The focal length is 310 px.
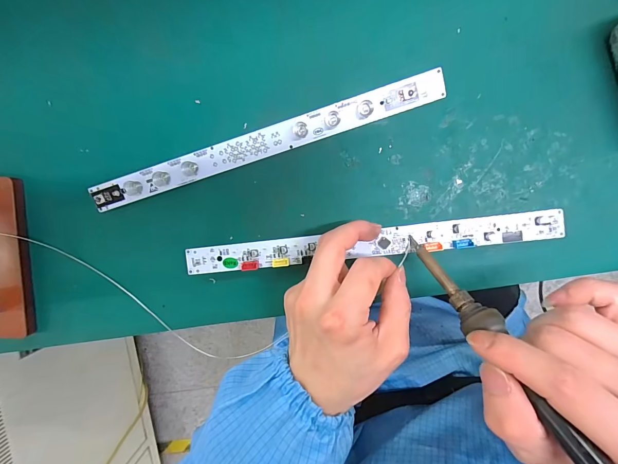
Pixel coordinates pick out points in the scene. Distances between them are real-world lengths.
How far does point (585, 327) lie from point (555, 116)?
0.159 metres

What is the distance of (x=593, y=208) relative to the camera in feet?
0.767

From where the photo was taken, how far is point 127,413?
0.866 metres

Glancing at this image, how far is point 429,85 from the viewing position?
0.226 m

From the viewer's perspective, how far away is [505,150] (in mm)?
235

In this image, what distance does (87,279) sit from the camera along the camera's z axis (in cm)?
26.8

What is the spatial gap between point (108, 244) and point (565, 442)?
1.101ft

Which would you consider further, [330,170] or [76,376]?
[76,376]

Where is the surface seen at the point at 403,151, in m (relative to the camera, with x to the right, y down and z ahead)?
(0.074, -0.063, 0.241)

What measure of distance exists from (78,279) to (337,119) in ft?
0.854

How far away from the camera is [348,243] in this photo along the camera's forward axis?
0.213m

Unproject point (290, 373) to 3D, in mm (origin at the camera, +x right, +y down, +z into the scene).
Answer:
(-13, 98, 212)

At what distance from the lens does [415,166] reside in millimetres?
242

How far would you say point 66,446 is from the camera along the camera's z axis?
703mm

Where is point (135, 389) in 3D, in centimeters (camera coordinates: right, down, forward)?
(-52.5, 47.7, 93.1)

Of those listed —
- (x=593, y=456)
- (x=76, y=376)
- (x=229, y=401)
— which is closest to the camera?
(x=593, y=456)

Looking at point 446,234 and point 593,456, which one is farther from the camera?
point 446,234

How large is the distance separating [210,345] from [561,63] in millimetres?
1100

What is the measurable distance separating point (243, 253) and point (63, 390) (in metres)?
0.777

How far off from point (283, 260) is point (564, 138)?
233 millimetres

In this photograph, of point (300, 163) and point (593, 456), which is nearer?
point (593, 456)

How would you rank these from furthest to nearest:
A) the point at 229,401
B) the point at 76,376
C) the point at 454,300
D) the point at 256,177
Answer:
the point at 76,376
the point at 256,177
the point at 229,401
the point at 454,300

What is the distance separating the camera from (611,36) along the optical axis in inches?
8.51
